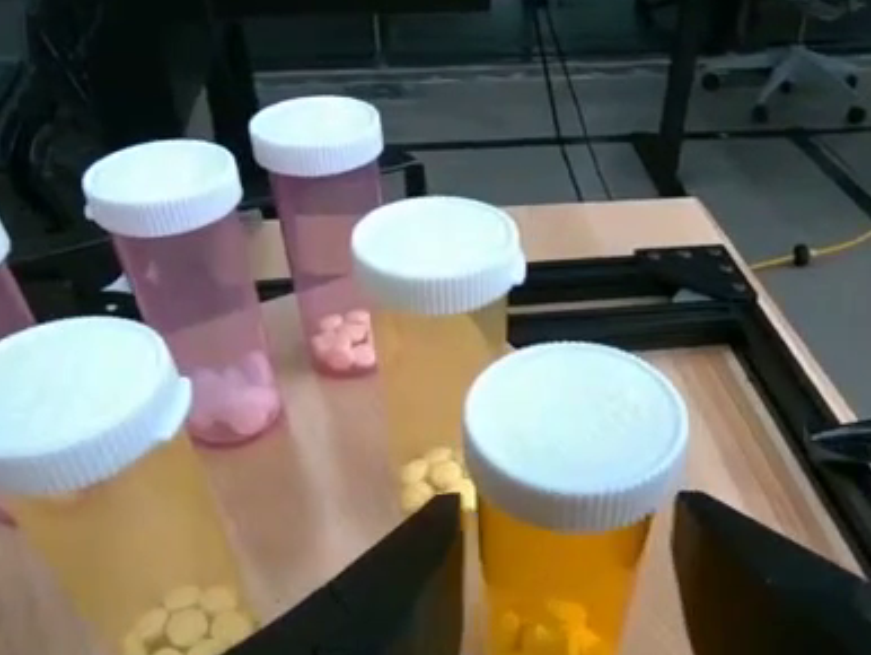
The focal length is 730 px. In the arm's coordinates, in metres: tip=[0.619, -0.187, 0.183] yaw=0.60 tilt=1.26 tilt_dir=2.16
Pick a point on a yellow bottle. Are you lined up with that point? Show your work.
Yellow bottle: pixel (574, 418)
Going straight down, the gripper lands at: (581, 518)
Gap right in the image: about -0.004 m
Gap up in the image: about -0.009 m, ignoring height (the point only appears above the landing spot because of the viewpoint)
Image right, in the arm's axes = (cos(yaw), sin(yaw)) = (cos(0.60), sin(0.60)) = (0.825, 0.565)
Image up, in the arm's axes = (-sin(yaw), cos(yaw)) = (-0.565, 0.825)
Move = gap right * image right + gap up * image up = -0.004 * (0.825, 0.565) + (-0.009) * (-0.565, 0.825) = (0.002, -0.010) m
Goal = tip + move = (0.619, -0.187) + (0.002, -0.010) = (0.621, -0.197) m
Distance to move = sqrt(0.002^2 + (-0.010)^2) = 0.010 m
Lined up (within 0.02 m)? 0.010 < 0.02, so yes
